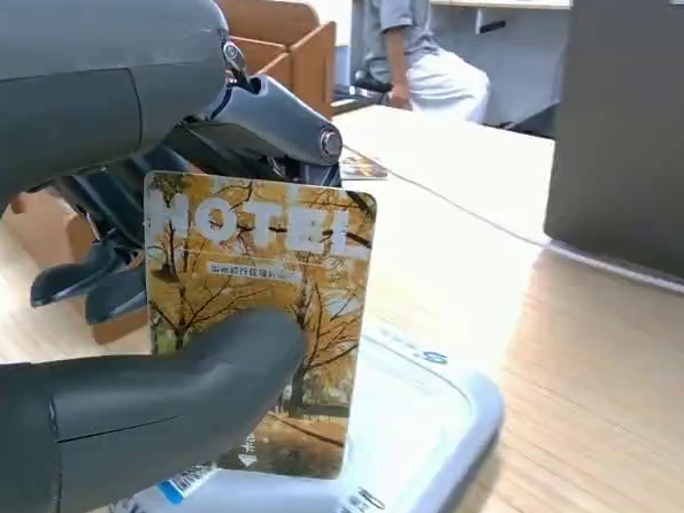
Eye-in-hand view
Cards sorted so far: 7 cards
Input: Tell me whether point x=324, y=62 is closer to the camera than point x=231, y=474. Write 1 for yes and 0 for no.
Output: 0
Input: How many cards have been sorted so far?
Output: 7 cards
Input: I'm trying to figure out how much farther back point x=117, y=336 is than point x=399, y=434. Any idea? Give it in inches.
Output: 2.7 in
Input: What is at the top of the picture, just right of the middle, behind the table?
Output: It is a seated person in a grey top and white bottoms.
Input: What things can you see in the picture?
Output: Robot hand, card, plastic tray, table, cable, seated person
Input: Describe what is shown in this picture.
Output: A dark grey robot hand holds up a card with an autumn tree scene above a light wooden table, with a person sitting in the background.
